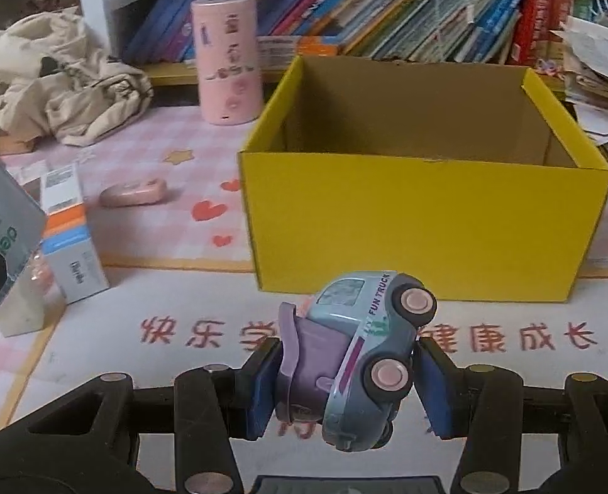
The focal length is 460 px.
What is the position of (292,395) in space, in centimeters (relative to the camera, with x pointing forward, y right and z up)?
(12.4, -0.3, -4.0)

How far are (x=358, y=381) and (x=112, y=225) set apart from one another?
0.38 meters

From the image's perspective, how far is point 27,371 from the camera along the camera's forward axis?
11.76 inches

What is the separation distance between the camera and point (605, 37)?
1.802 feet

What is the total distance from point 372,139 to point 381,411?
0.40m

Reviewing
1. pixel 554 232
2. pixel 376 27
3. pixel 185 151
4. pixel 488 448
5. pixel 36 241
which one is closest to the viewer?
pixel 488 448

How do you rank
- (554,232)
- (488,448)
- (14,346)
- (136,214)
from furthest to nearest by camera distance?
(136,214), (14,346), (554,232), (488,448)

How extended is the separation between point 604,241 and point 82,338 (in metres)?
0.46

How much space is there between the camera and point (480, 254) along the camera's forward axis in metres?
0.30

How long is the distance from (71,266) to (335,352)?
28.2 centimetres

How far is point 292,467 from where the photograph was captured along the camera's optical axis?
246mm

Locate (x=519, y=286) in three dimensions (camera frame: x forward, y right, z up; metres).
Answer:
(0.318, 0.157, -0.030)

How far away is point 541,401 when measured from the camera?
0.08 meters

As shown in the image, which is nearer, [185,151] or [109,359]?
[109,359]

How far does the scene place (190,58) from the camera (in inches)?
26.78

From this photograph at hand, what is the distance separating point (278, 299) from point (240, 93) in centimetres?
32.9

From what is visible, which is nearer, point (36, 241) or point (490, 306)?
point (36, 241)

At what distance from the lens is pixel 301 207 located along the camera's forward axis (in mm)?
298

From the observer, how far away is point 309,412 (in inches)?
4.91

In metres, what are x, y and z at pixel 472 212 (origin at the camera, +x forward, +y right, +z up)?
(0.282, 0.106, 0.022)

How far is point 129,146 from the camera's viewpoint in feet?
1.87

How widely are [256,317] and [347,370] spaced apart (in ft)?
0.73

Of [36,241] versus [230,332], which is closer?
[36,241]
